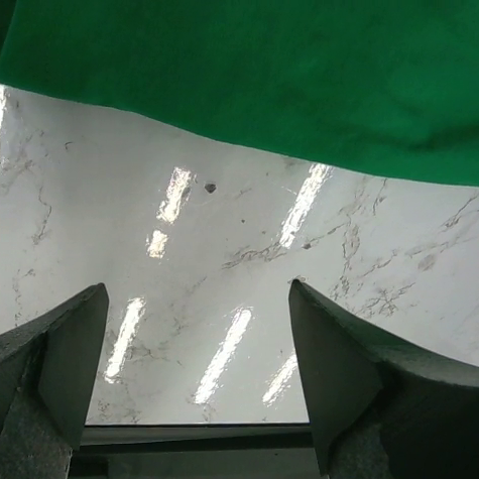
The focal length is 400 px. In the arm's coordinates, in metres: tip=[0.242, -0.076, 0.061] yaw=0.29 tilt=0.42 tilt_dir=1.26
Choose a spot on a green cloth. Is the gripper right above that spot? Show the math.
Green cloth: at (388, 88)
Spot straight below the gripper: (170, 227)
Error right in the image ≈ 0.098 m
Error up in the image ≈ 0.063 m
Image right, in the arm's axes = (cos(yaw), sin(yaw)) = (cos(0.29), sin(0.29)) = (0.958, 0.286)
Image up, in the arm's axes = (-sin(yaw), cos(yaw)) = (-0.286, 0.958)
Move = error right × image right + error up × image up = 0.098 × (0.958, 0.286) + 0.063 × (-0.286, 0.958) = (0.076, 0.088) m
Target = tip + move = (0.242, -0.076) + (0.076, 0.088) = (0.318, 0.012) m
Length of the move = √(0.076² + 0.088²) = 0.116 m
Lined up (within 0.02 m)? 0.116 ≥ 0.02, so no
